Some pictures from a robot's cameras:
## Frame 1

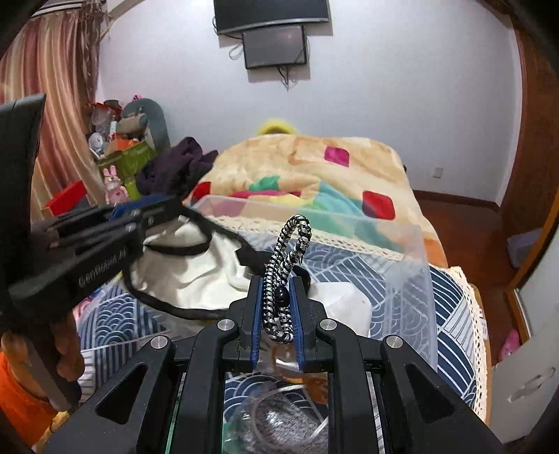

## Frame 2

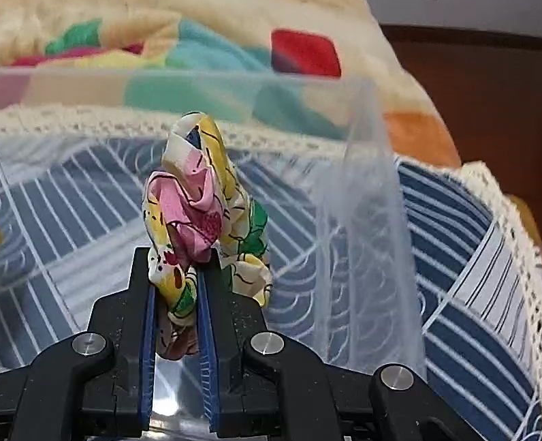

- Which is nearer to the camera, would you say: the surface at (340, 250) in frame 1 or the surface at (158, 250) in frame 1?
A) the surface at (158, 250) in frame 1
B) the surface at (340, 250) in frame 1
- A) the surface at (158, 250) in frame 1
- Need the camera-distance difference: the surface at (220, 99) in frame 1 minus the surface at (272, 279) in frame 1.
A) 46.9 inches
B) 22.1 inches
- A) 46.9 inches
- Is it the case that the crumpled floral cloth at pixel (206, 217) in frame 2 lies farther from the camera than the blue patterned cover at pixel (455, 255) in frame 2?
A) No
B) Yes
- A) No
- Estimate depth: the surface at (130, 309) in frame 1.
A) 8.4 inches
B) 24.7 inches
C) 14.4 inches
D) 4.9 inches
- A) 8.4 inches
